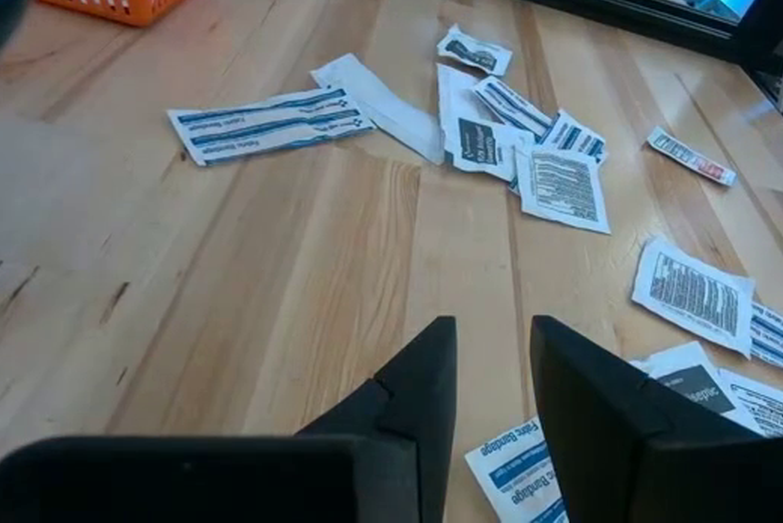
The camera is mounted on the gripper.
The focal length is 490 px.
The red-print packet at <664, 143>, left or right of the fingertips, and how much in millimeters? Reply in plain English.
Answer: 132 mm to the right, roughly.
The blue-striped bandage packet at <303, 118>, left or right of the fingertips, and how much in millimeters? Reply in plain English.
Answer: 84 mm to the left, roughly.
How far does the hand have to reach forward to get level with the red-print packet at <664, 143> in millimeters? Reply in plain English.
Answer: Approximately 236 mm.
How far must the end effector move forward until its tips are level with the blue-striped bandage packet at <303, 118> in millimeters? Reply in plain English.
Answer: 153 mm in the pointing direction.
